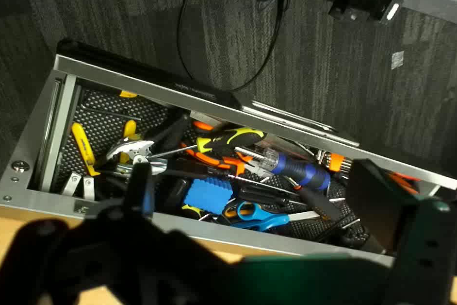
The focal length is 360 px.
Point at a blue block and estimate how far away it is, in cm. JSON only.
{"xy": [210, 191], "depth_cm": 51.8}
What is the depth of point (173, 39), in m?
1.238
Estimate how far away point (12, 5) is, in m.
1.097
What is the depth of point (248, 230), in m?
0.543
